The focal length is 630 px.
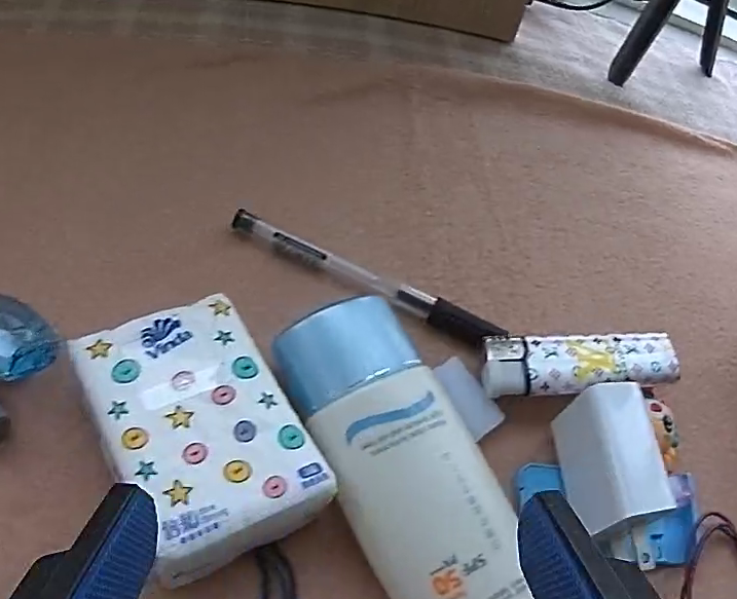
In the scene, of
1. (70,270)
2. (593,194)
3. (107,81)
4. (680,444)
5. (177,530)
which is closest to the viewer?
(177,530)

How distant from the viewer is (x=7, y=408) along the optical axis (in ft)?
0.58

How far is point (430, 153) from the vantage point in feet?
0.96

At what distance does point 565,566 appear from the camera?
8.9cm

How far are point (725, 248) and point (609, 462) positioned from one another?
204 millimetres

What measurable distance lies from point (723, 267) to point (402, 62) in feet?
0.69

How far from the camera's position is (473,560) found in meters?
0.17

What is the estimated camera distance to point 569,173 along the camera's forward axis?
12.33 inches

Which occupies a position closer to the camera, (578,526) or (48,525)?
(578,526)

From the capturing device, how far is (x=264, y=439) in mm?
167

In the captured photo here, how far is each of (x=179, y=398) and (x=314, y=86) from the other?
0.19 metres

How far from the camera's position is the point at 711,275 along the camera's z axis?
0.991 feet

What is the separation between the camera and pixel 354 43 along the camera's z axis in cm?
33.6

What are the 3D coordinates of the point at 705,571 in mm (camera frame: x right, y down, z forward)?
(134, 105, 207)

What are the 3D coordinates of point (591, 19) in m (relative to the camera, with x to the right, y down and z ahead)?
(0.180, -0.225, 0.449)

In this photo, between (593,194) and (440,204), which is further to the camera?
(593,194)

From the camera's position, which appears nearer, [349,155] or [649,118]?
[349,155]

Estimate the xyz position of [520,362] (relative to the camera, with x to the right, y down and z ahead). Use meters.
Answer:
(0.053, 0.022, 0.217)

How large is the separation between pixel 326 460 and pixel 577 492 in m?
0.09

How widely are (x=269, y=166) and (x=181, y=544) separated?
16.7 centimetres

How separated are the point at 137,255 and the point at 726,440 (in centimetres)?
25.8

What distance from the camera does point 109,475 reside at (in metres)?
0.18

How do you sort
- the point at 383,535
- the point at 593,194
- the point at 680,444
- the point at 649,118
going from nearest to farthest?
the point at 383,535
the point at 680,444
the point at 593,194
the point at 649,118
